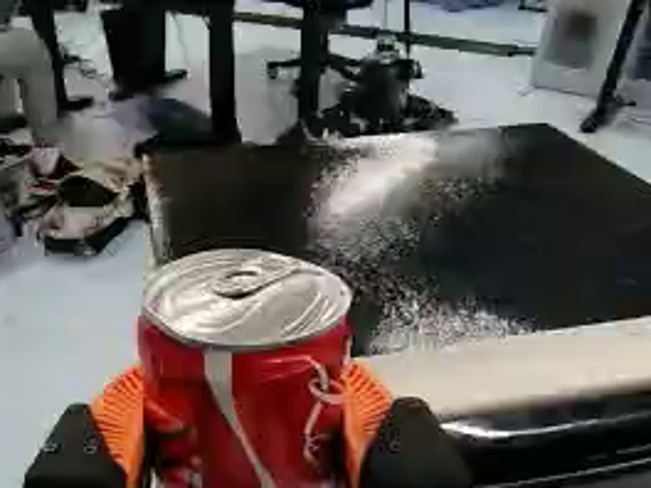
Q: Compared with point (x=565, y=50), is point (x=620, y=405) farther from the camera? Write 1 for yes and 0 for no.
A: 0
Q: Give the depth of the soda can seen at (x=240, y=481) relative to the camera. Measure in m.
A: 0.15 metres
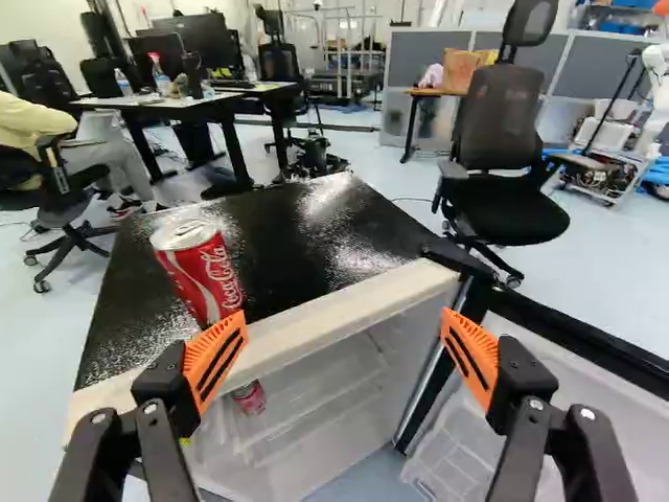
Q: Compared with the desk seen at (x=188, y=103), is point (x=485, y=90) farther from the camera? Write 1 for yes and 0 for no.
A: 0
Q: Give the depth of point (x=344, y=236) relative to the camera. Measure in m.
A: 0.40 metres
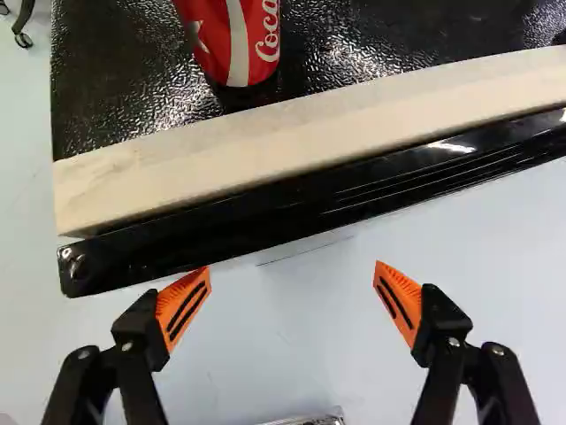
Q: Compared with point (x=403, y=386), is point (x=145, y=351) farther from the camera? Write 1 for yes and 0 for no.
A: 0
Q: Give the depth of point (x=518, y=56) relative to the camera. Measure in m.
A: 0.16 metres
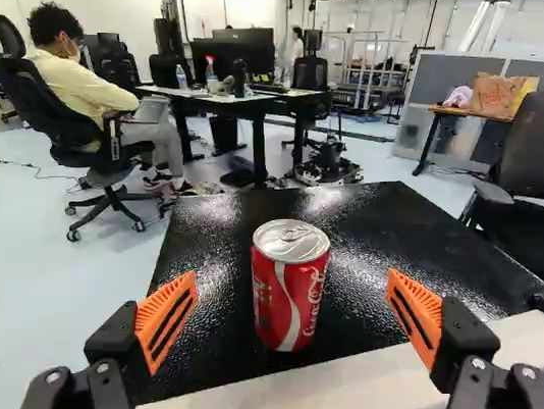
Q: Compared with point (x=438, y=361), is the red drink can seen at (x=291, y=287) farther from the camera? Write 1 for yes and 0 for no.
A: 1
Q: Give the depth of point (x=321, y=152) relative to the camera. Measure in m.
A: 2.42 metres
